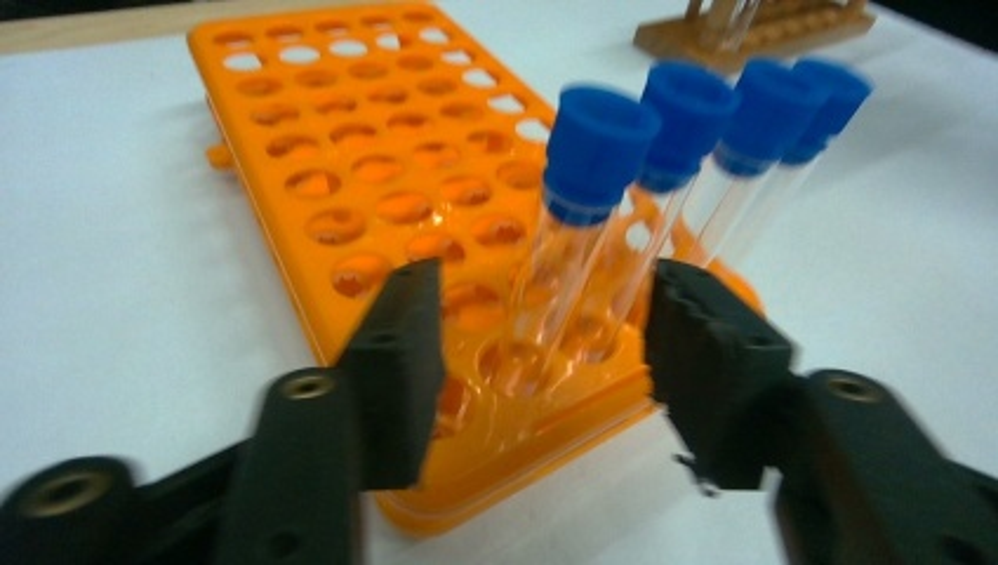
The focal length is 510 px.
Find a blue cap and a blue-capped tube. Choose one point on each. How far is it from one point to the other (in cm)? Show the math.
Blue cap: pixel (690, 97), depth ~ 8.7 cm
Blue-capped tube: pixel (603, 130), depth ~ 7.4 cm
Gap across the image ~ 2.0 cm
Depth gap = 8.7 - 7.4 = 1.3 cm
Distance = sqrt(gap across the image**2 + depth gap**2) = sqrt(2.0**2 + 1.3**2) = 2.4 cm
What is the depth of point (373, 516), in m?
0.147
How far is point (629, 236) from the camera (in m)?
0.094
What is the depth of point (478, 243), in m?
0.163
